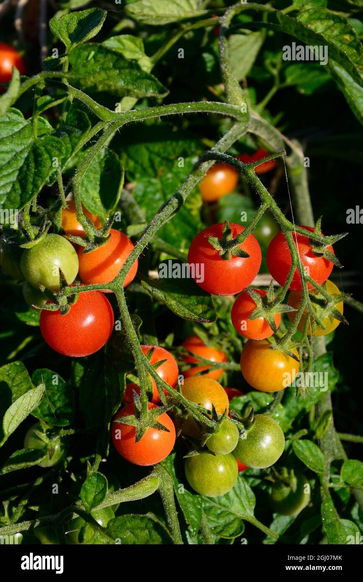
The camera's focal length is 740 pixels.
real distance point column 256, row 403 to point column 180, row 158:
16 centimeters
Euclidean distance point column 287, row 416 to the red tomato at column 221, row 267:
10 centimeters
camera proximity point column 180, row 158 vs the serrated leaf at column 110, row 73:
The serrated leaf at column 110, row 73
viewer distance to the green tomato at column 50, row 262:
32 centimeters
